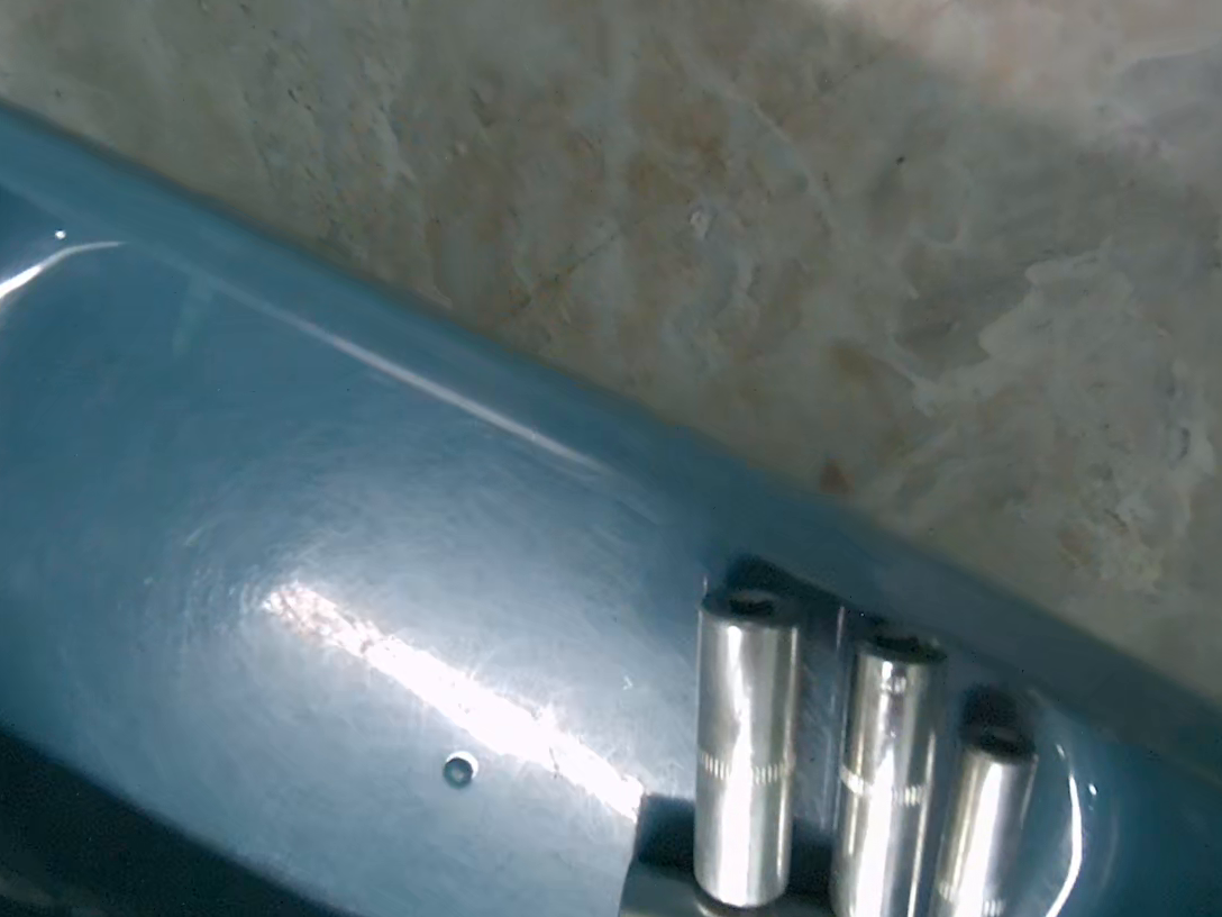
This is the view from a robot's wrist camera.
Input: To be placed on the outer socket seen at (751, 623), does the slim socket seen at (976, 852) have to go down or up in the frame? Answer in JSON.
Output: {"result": "up"}
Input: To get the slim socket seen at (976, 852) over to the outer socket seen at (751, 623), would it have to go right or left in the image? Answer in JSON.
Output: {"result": "left"}
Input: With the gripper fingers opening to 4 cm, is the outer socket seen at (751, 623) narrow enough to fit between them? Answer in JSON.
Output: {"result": true}
